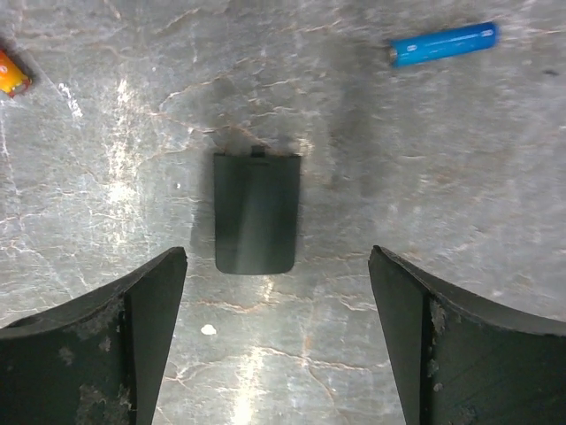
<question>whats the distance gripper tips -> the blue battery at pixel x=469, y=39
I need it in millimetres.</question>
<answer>117</answer>
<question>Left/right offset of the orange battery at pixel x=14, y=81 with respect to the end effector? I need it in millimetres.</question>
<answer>left 97</answer>
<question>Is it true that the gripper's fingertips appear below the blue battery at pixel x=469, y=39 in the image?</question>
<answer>yes</answer>
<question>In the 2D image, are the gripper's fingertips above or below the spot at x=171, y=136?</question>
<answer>below</answer>
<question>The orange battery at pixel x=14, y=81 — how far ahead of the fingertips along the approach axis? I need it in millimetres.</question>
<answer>40</answer>
